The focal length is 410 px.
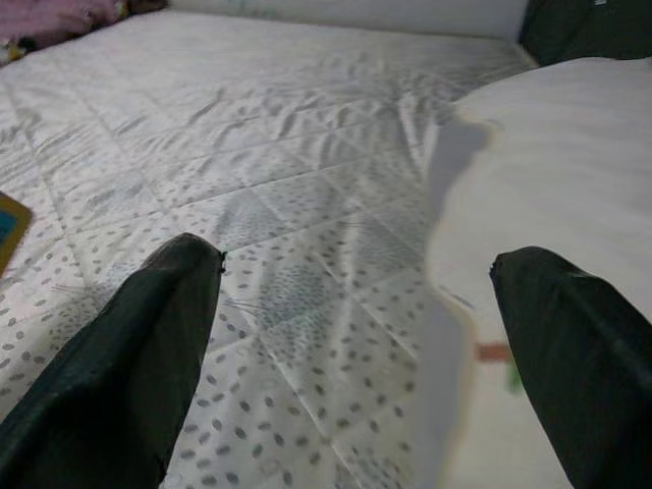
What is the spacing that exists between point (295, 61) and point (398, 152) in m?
0.457

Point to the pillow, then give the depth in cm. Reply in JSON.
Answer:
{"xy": [550, 172], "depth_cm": 27.3}

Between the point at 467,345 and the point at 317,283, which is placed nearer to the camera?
the point at 467,345

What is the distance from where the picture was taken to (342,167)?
569 millimetres

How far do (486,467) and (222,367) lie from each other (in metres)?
0.196

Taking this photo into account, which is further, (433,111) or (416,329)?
(433,111)

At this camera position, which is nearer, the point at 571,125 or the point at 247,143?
the point at 571,125

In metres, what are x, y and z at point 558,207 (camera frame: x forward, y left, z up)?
(0.246, -0.137, 0.020)

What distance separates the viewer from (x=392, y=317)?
1.195 feet

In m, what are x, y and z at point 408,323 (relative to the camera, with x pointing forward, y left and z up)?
(0.359, -0.071, -0.071)

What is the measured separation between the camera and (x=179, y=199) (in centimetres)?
48.4

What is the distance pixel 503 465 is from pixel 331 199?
1.206 feet

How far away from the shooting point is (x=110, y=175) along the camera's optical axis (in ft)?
1.691

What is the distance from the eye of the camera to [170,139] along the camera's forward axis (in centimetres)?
60.4

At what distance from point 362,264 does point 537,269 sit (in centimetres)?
33.0

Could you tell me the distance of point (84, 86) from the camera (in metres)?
0.759

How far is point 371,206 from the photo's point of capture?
499mm

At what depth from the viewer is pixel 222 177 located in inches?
20.77
